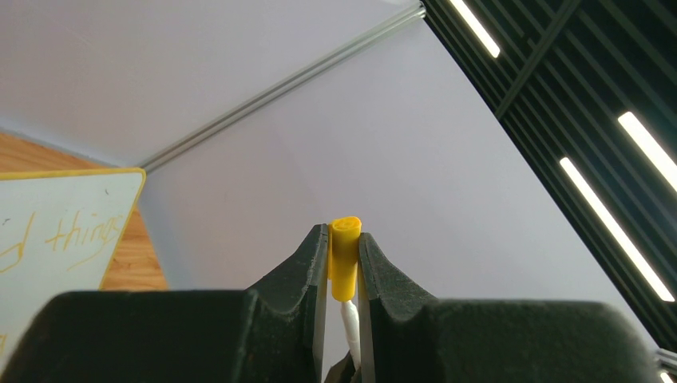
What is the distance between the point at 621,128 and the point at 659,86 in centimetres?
33.3

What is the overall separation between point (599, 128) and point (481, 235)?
172.9 centimetres

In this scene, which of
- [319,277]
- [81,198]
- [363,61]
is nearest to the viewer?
[319,277]

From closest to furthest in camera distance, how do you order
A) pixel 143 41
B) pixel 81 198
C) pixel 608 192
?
pixel 81 198, pixel 143 41, pixel 608 192

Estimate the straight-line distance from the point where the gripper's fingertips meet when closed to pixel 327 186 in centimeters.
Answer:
75.2

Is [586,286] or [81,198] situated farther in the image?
[586,286]

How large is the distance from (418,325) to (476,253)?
0.822 m

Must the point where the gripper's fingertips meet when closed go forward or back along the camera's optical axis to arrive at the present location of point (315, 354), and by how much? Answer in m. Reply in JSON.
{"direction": "back", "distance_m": 0.067}

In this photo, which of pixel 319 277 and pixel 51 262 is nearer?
pixel 319 277

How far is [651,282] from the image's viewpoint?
6.976 ft

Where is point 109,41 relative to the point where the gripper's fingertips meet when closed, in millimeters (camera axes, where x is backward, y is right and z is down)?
(-469, -426, -297)

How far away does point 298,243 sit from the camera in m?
0.887

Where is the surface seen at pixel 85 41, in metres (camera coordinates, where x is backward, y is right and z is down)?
(-0.594, -0.453, -0.269)

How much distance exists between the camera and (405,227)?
84.0 cm

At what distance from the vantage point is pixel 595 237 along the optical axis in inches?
97.41

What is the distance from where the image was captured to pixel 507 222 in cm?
79.4

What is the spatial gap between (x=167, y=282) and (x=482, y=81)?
2.787 metres

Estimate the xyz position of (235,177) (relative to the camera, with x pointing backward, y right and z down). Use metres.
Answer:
(-0.953, -0.303, -0.048)

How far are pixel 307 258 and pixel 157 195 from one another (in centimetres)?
101.4

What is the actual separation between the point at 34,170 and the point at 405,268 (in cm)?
79.1

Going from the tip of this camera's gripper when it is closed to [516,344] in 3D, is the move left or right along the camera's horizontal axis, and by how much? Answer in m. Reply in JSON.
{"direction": "right", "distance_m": 0.016}

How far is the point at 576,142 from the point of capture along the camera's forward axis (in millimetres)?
2244

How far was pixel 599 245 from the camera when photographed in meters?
2.459

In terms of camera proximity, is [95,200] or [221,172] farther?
[221,172]

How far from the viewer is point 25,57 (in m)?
0.568

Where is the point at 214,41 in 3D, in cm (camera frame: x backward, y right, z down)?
(-73.2, -27.9, -33.0)

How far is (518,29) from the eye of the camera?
220.4cm
